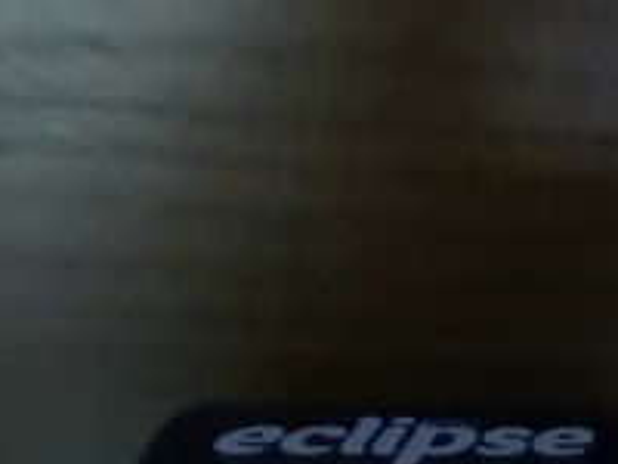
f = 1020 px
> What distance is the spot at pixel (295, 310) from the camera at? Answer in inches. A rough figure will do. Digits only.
4
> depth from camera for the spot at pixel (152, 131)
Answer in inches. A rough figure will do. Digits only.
4
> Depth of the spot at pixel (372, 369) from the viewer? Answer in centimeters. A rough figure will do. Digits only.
10
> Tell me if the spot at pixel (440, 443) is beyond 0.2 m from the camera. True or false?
False.
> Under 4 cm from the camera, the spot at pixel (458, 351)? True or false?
False.
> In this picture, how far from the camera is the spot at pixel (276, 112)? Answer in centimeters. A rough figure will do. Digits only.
10
